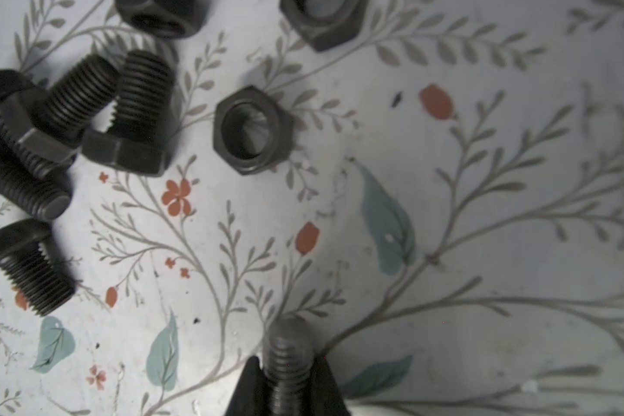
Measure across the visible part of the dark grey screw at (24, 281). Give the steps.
Physical size: about 3.4 cm
Edges: (2, 228), (39, 315)
Size in pixels = sqrt((39 - 2)^2 + (315 - 228)^2) = 95 px
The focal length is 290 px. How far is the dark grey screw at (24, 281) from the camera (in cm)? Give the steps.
Depth = focal length * physical size / size in pixels = 290 * 3.4 / 95 = 10.4 cm
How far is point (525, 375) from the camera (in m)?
0.08
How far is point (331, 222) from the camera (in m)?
0.09
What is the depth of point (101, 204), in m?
0.11
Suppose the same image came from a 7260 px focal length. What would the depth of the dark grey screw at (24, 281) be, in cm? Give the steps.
Depth = focal length * physical size / size in pixels = 7260 * 3.4 / 95 = 259.8 cm
